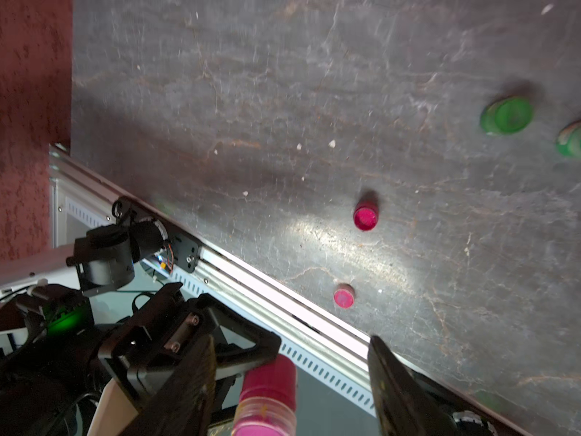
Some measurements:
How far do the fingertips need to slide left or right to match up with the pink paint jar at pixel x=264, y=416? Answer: left: 0.015 meters
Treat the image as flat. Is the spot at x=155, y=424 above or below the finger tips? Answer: below
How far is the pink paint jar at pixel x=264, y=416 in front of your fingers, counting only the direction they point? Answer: ~0.005 meters
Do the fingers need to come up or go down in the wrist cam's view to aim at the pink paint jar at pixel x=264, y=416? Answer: down
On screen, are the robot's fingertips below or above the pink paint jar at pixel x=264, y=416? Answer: above
